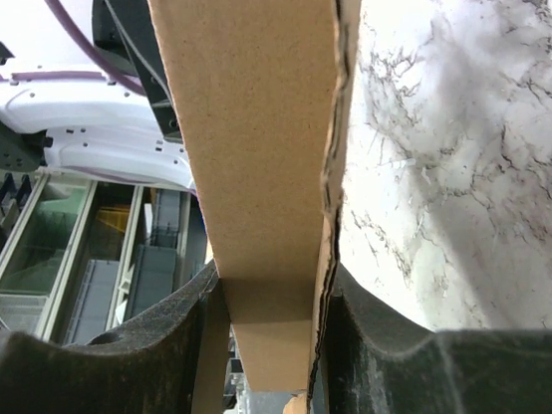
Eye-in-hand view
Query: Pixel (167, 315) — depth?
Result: 86 millimetres.
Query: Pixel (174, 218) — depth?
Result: 2975 millimetres.
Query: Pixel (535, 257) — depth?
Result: 198 millimetres.
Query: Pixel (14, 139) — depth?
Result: 434 millimetres.
